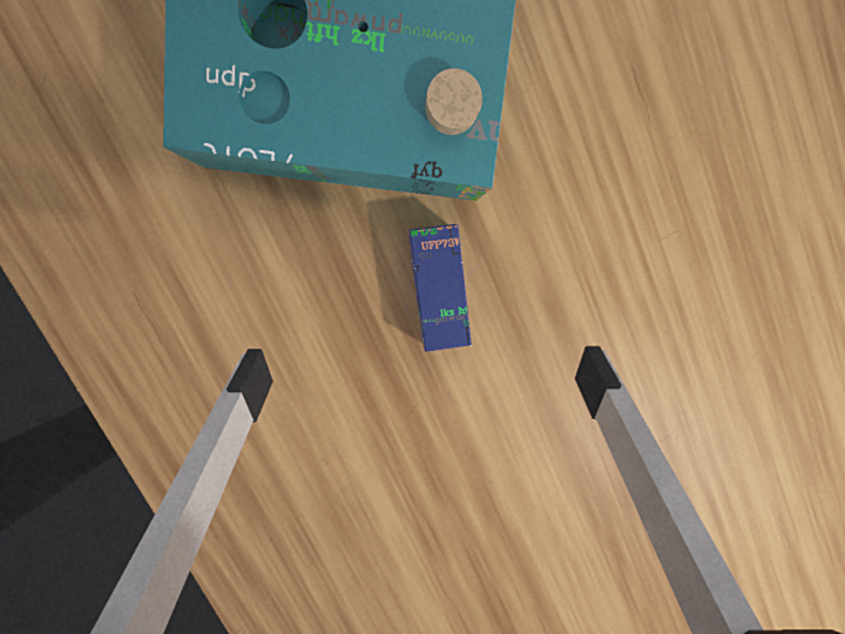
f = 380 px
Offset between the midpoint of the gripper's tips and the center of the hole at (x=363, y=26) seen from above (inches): 5.2in
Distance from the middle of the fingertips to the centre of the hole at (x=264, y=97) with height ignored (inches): 4.7in
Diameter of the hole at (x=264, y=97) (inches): 0.8in
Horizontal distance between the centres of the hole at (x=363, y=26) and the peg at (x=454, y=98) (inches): 1.9in
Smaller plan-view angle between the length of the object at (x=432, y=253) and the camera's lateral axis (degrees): 83 deg
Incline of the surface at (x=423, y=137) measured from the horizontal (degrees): 0 deg
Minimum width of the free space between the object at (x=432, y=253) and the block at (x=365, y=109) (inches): 0.6in
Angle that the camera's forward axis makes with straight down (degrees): 9 deg
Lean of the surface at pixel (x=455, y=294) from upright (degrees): 90 deg
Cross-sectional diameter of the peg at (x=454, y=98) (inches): 0.9in
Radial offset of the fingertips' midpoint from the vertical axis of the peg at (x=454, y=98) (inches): 4.0in
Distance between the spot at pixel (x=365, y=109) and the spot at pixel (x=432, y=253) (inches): 2.7in
